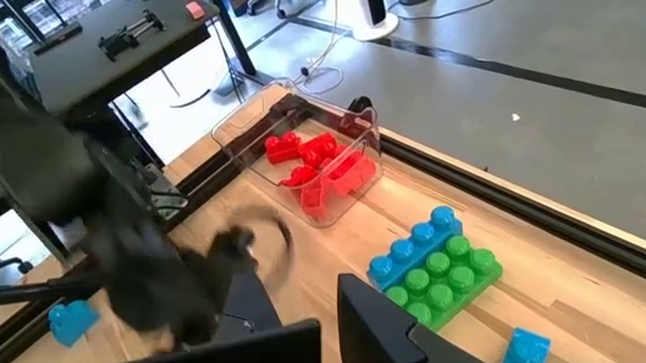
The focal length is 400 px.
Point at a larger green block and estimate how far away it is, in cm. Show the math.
Pixel: (442, 285)
Edge pixels: (426, 259), (465, 304)
Size in pixels = sqrt((465 - 426)**2 + (304 - 259)**2) = 60 px
True size ~ 6.4 cm
Distance = focal length * true size / size in pixels = 400 * 6.4 / 60 = 42.7 cm
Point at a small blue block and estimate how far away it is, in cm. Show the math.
Pixel: (73, 317)
Edge pixels: (57, 306), (83, 332)
Size in pixels = sqrt((83 - 57)**2 + (332 - 306)**2) = 37 px
True size ~ 5.6 cm
Distance = focal length * true size / size in pixels = 400 * 5.6 / 37 = 60.5 cm
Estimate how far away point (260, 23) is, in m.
3.33
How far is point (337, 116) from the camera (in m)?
0.71
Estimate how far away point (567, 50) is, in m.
1.92
